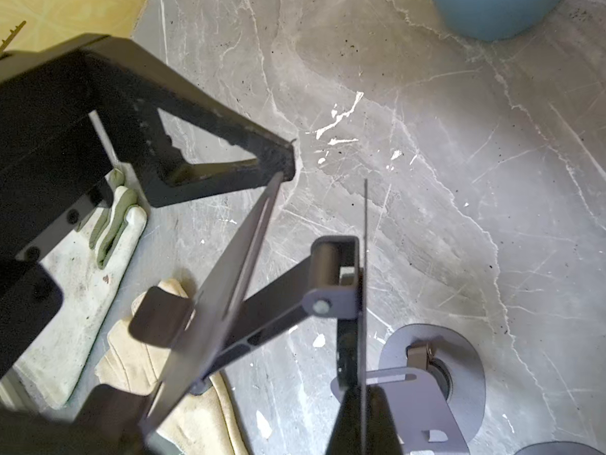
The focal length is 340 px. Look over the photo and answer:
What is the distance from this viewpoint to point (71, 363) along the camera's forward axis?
0.470 m

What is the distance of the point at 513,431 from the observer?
228 mm

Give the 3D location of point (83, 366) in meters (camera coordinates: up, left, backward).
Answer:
(-0.153, 0.256, -0.467)

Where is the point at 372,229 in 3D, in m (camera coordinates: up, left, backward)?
(-0.001, -0.064, -0.301)

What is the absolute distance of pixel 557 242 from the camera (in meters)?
0.227

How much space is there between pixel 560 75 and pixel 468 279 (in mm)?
167

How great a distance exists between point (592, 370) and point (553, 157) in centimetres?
14.3

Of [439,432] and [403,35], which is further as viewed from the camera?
[403,35]

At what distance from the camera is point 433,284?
0.879ft

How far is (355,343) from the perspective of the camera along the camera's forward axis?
0.106m

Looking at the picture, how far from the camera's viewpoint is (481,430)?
0.239 meters

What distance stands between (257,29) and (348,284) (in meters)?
0.382

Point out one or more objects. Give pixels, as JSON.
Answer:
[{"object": "phone stand", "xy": [276, 308]}]

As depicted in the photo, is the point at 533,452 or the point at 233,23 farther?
the point at 233,23

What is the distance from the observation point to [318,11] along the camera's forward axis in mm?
365

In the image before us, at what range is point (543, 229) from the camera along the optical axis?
0.763 feet

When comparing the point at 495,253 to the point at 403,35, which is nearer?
the point at 495,253

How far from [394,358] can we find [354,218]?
115 mm
